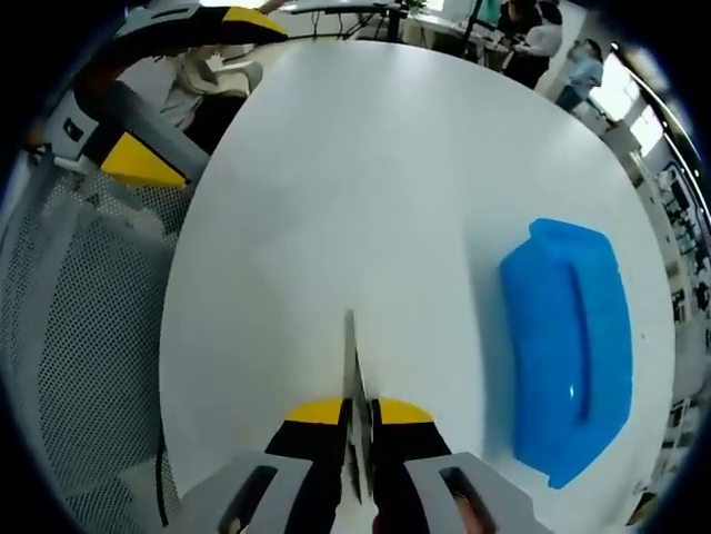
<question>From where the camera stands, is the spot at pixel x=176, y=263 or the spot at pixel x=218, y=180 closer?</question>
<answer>The spot at pixel x=176, y=263</answer>
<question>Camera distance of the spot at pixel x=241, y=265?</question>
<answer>Around 14.1 cm</answer>
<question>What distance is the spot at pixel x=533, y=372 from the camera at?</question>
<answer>Around 10.8 cm</answer>
